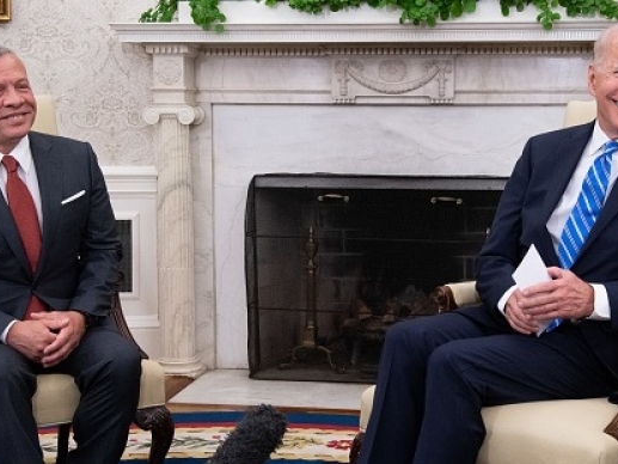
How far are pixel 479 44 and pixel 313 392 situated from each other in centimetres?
155

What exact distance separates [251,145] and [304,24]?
648 millimetres

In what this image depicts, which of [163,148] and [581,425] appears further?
[163,148]

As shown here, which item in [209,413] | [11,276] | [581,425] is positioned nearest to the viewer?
[581,425]

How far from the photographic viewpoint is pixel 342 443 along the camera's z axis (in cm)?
448

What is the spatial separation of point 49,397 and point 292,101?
242 centimetres

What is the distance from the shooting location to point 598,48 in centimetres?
346

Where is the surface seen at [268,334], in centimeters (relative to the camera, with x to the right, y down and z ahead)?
(-17, 44, 565)

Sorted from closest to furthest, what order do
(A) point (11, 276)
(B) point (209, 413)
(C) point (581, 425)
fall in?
(C) point (581, 425) < (A) point (11, 276) < (B) point (209, 413)

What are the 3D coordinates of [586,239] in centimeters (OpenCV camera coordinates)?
(70, 2, 334)

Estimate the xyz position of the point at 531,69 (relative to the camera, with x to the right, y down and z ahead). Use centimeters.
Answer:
(90, -65, 534)

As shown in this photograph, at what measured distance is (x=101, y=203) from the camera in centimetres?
379

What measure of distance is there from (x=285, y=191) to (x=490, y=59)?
3.35ft

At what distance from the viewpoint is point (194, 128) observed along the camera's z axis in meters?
5.63

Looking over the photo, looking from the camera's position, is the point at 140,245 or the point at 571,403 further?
the point at 140,245

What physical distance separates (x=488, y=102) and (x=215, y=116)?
1.15 meters

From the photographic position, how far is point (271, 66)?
554 cm

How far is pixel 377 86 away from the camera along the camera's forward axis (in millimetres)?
5426

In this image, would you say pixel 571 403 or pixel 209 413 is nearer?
pixel 571 403

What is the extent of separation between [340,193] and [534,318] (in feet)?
7.51

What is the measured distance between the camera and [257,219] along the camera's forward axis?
5562 millimetres

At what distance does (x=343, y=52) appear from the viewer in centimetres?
542

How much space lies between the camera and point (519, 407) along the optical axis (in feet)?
10.1
